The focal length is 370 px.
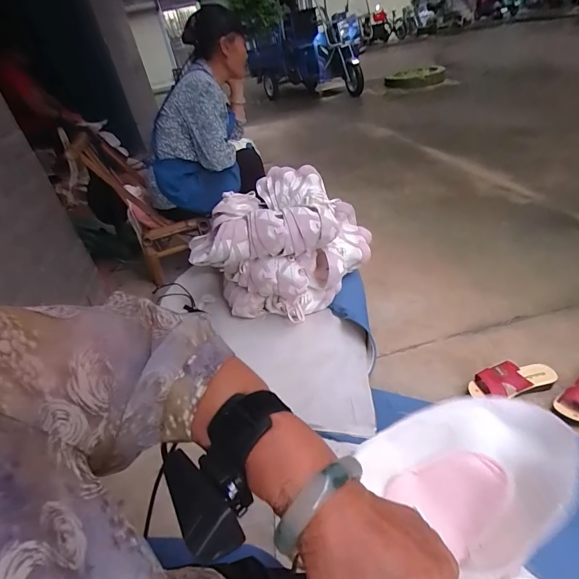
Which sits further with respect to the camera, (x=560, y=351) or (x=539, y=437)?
(x=560, y=351)

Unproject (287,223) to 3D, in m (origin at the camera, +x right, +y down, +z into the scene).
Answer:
(-0.006, -0.190, 1.061)

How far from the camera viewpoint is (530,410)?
368mm

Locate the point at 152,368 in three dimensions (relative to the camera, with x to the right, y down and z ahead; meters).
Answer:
(-0.093, 0.054, 0.253)

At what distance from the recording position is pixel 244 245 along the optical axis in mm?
1088

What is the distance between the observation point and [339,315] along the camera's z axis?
1.164 metres

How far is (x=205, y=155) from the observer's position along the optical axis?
127.3 centimetres

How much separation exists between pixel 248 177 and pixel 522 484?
4.592ft

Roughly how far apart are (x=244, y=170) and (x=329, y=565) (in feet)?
4.862

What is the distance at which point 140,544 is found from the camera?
203 millimetres

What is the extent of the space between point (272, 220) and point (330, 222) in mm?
172

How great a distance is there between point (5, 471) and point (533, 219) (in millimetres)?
1986

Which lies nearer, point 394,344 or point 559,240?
point 394,344

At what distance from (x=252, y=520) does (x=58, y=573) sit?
674 millimetres

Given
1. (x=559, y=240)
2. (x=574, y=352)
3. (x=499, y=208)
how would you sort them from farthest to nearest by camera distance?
(x=499, y=208) > (x=559, y=240) > (x=574, y=352)

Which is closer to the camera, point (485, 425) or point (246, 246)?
point (485, 425)

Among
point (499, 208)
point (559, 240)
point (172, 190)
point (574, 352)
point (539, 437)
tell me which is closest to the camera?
point (539, 437)

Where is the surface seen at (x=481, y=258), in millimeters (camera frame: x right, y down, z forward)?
(864, -142, 1654)

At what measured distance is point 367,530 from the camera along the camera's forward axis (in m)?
0.195

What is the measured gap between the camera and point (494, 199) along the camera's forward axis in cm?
177.4

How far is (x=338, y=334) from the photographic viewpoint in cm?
114.8

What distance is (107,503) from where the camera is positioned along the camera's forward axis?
7.94 inches

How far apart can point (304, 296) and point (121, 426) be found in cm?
97.6
